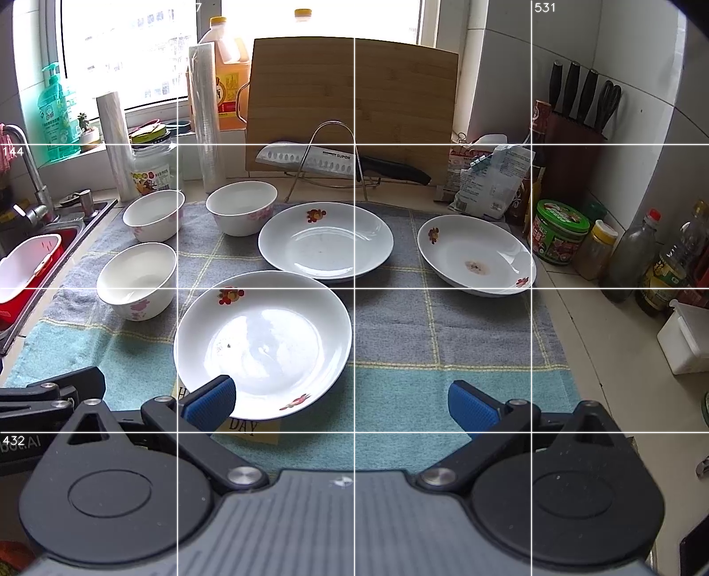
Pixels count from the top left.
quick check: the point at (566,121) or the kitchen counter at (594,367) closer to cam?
Of the point at (566,121) and the kitchen counter at (594,367), the one in front from the camera's view is the kitchen counter at (594,367).

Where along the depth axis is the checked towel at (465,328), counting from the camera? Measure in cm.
The checked towel at (465,328) lies at roughly 38.2 cm from the camera.

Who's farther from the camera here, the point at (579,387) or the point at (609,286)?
Of the point at (579,387) and the point at (609,286), the more distant from the viewpoint is the point at (609,286).

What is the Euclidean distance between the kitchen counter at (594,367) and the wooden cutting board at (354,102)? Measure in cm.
The estimated distance from the wooden cutting board at (354,102) to the kitchen counter at (594,367) is 54.6 cm.

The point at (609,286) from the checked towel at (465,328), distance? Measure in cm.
Measured point to point, the point at (609,286) and the checked towel at (465,328) are 32.0 cm apart.

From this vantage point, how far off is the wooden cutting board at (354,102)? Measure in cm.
The camera sees the wooden cutting board at (354,102) at a depth of 48.4 cm.

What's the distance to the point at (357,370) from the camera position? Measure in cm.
Relative to the camera, the point at (357,370) sits at a depth of 33.7 cm.

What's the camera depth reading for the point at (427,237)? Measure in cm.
The picture puts the point at (427,237) at a depth of 47.6 cm.

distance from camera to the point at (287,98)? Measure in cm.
Relative to the camera, the point at (287,98) sits at a depth of 48.3 cm.

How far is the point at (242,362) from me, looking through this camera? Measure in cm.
The picture puts the point at (242,362) at a depth of 33.0 cm.

